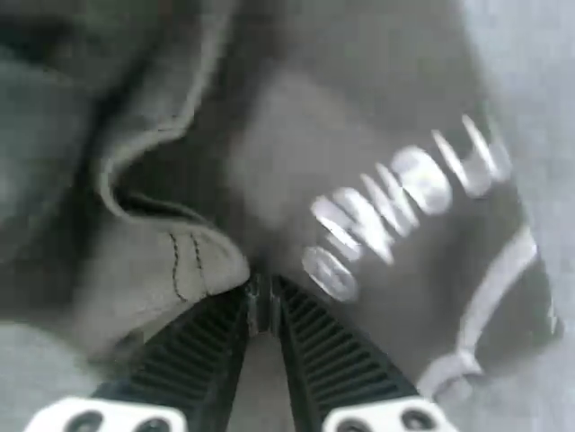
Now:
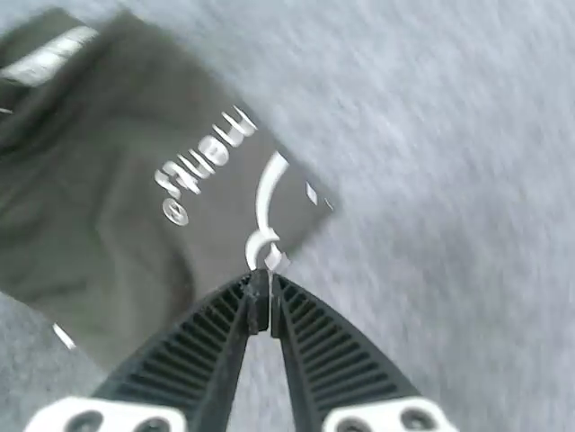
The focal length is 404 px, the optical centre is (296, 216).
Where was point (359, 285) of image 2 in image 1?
[513, 393]
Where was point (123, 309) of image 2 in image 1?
hidden
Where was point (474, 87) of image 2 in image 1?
out of view
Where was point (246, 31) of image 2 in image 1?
out of view
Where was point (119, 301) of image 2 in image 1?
hidden
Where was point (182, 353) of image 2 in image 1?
on the gripper
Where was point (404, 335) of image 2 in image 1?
out of view
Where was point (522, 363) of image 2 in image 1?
out of view
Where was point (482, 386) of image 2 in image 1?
out of view
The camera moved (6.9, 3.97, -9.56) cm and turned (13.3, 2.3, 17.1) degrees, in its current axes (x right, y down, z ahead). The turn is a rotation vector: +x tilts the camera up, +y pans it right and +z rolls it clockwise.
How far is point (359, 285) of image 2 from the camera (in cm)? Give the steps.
Same point in image 1: (513, 393)
Lens distortion: small
With the camera's turn undone = (513, 393) rotated by (-13.3, -2.3, -17.1) degrees = (577, 430)
Parallax in x = 577 - 359 = 218 px
Pixels from centre = 577 - 296 = 281 px
Depth = (focal length × move right - pixels from centre × move ahead) / parallax = (404 × 6.9 - 281 × (-9.56)) / 218 = (2787.6 - (-2686.36)) / 218 = 5473.96 / 218 = 25.1 cm
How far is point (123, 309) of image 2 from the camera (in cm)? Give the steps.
Same point in image 1: hidden, so can't triangulate
Depth ≈ 23.1 cm
